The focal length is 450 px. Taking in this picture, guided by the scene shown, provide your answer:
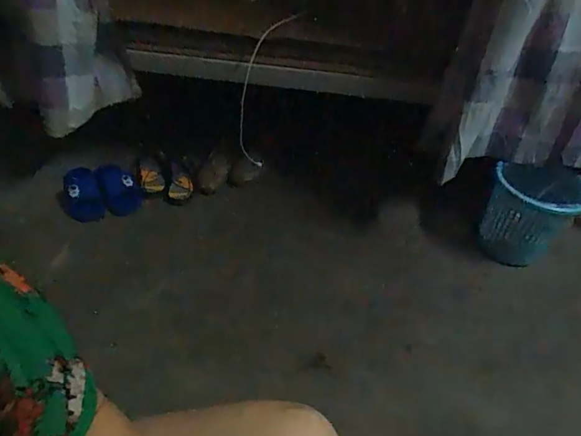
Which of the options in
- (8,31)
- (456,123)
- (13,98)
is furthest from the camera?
(13,98)

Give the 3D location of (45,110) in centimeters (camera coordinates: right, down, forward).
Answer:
(-64.0, -28.1, 117.8)

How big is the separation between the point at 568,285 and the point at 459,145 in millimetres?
504

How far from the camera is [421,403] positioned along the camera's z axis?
950 mm

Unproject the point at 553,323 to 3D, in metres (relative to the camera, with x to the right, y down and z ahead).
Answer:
(0.628, 0.251, 1.074)

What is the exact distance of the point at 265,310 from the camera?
108.6cm

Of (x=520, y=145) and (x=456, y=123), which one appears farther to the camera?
(x=520, y=145)

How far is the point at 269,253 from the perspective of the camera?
116.7 centimetres

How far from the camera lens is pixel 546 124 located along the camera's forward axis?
1060 mm

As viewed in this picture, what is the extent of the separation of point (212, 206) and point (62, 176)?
444mm

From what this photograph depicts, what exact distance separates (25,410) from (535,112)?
1133 mm

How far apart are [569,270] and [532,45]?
0.605 metres

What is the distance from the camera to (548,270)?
3.934ft

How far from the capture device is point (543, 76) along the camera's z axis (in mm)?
1014

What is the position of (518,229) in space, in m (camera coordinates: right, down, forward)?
(0.594, 0.030, 1.175)

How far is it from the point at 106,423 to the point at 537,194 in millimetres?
1143

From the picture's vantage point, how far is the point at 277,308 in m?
1.089

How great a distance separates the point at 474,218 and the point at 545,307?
27.3 centimetres

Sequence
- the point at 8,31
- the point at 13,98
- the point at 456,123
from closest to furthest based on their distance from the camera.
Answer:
the point at 456,123 < the point at 8,31 < the point at 13,98

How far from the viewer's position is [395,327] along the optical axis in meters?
1.032

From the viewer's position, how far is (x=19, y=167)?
4.162 ft

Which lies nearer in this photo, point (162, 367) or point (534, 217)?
point (162, 367)
